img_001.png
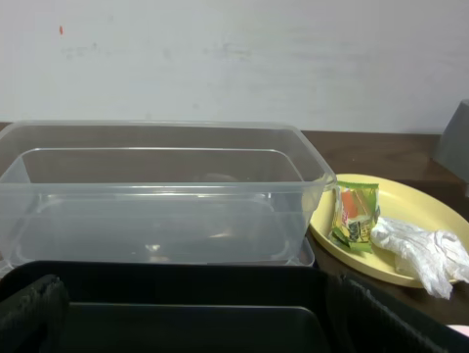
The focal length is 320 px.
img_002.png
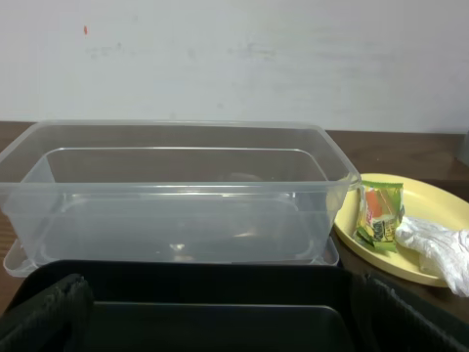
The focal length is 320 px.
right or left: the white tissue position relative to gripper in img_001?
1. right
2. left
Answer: 1
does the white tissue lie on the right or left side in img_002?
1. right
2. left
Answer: 1
